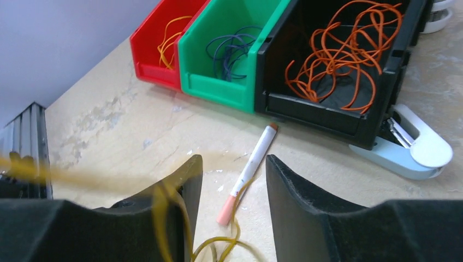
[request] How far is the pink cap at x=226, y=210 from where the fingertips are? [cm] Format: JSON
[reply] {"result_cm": 11.1}
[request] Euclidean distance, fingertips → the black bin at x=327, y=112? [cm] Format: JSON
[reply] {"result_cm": 11.0}
